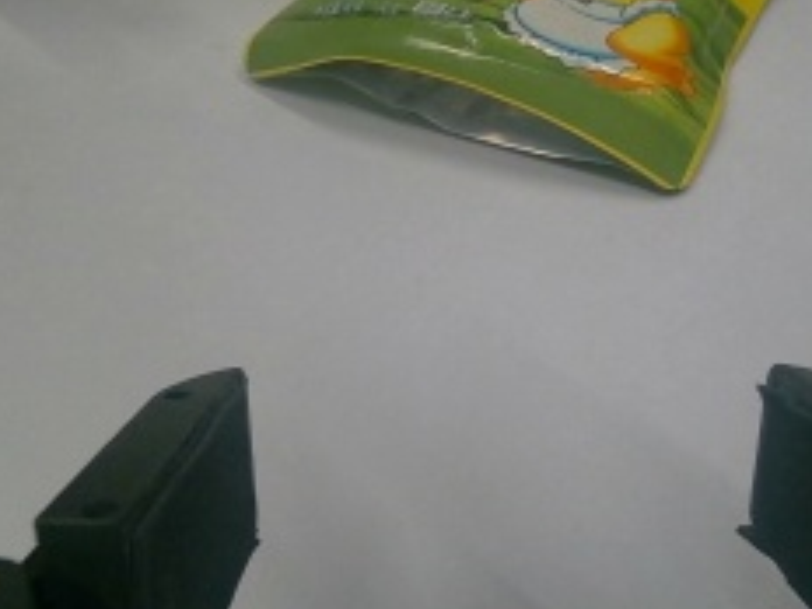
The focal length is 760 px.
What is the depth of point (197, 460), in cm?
7.9
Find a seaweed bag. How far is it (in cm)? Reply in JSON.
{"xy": [551, 43], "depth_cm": 21.6}
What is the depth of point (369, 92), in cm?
22.8
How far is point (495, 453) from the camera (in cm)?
15.8
